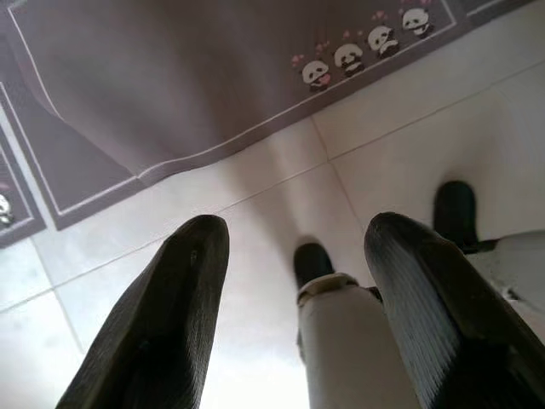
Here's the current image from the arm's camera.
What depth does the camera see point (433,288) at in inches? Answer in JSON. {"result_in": 2.5}
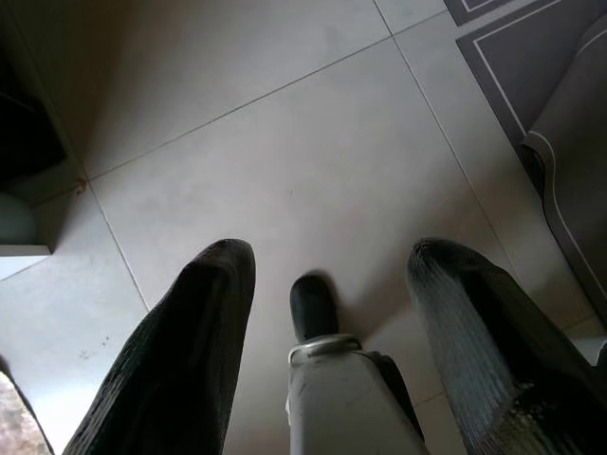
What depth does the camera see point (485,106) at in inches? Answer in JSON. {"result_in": 26.2}
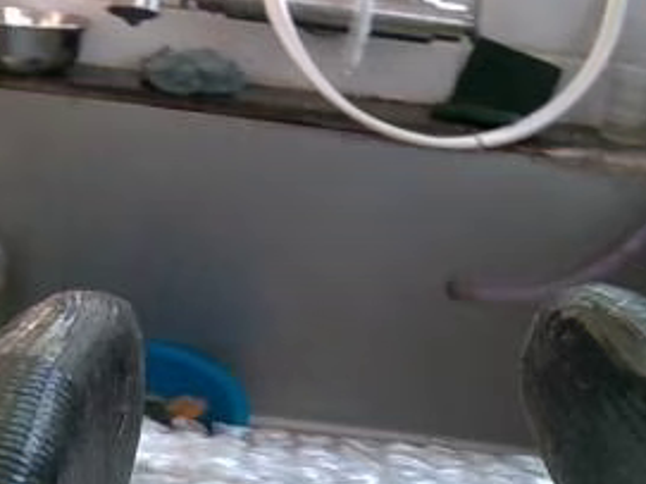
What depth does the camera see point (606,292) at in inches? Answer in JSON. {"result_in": 3.7}
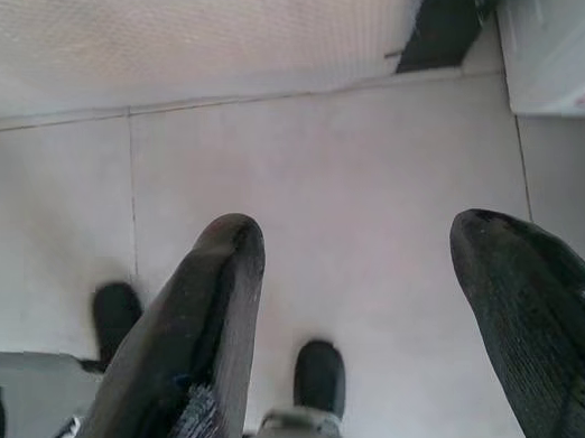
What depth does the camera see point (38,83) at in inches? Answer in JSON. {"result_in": 24.8}
